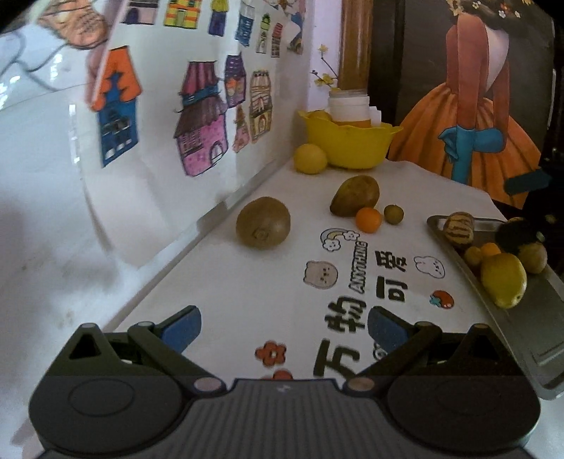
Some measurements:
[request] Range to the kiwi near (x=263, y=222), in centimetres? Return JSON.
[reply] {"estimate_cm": 25.2}
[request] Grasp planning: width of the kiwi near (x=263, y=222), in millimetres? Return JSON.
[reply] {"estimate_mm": 58}
